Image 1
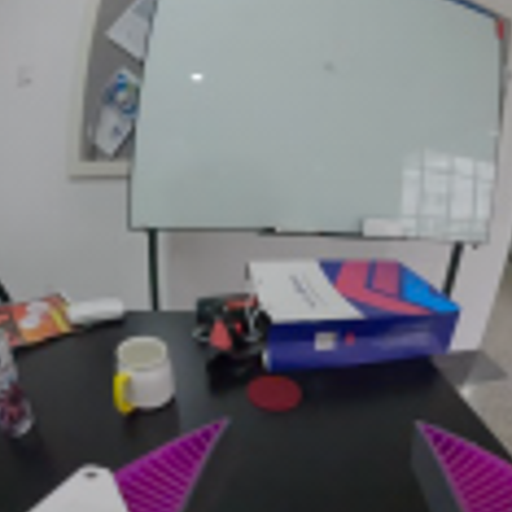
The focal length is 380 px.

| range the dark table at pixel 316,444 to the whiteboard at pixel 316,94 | 93.0 cm. |
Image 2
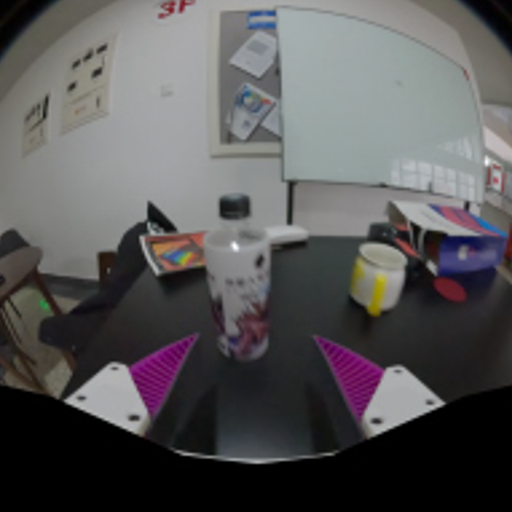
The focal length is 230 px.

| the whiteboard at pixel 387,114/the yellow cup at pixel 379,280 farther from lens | The whiteboard. |
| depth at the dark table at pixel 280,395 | 22.1 cm. |
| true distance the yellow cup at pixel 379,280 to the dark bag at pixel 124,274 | 62.5 cm. |
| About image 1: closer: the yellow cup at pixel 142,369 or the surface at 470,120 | The yellow cup at pixel 142,369. |
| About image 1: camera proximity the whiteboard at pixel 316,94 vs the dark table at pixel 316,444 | The dark table. |
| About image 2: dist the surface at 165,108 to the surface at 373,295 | 140.8 cm. |
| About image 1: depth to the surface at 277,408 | 57.1 cm. |
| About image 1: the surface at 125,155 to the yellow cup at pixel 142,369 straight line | 110.1 cm. |
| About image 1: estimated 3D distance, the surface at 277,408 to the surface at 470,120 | 113.5 cm. |
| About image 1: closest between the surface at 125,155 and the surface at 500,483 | The surface at 500,483. |
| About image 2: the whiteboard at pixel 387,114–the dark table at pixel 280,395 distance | 103.5 cm. |
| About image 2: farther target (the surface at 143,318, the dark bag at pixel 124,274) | The dark bag at pixel 124,274. |
